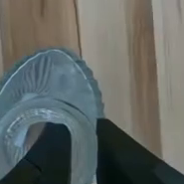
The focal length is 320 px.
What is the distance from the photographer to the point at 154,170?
0.238 ft

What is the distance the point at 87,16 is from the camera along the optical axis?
16.0 centimetres

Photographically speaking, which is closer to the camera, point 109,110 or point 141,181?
point 141,181

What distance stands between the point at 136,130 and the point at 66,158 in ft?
0.334

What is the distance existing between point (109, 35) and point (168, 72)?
1.48 inches

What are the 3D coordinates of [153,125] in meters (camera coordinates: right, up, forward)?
(0.032, -0.018, 0.176)

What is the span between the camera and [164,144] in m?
0.179

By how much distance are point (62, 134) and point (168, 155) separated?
4.08 inches

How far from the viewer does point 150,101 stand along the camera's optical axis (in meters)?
0.174

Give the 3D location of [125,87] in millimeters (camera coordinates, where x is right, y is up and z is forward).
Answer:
(17, 3, 169)

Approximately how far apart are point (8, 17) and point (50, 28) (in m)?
0.021

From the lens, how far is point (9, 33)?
0.492ft

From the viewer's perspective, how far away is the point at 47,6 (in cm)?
15.4

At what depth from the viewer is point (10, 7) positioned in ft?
0.488

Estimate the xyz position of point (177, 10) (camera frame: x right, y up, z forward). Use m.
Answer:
(0.044, 0.043, 0.173)

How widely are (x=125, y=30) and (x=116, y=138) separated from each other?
0.288 ft

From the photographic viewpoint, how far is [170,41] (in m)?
0.173

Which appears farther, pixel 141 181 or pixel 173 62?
pixel 173 62

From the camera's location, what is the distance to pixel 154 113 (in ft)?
0.575
